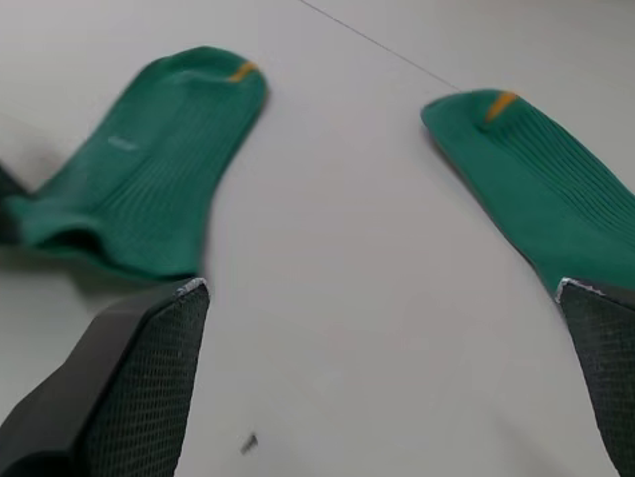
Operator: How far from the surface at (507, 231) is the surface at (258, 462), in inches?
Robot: That's roughly 6.6 inches.
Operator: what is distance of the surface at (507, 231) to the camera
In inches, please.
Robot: The camera is 9.8 inches from the surface at (507, 231).
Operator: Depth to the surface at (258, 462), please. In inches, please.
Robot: Roughly 5.5 inches.
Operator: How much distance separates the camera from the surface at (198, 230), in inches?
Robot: Maybe 9.6 inches.
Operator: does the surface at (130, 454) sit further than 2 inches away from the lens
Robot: Yes
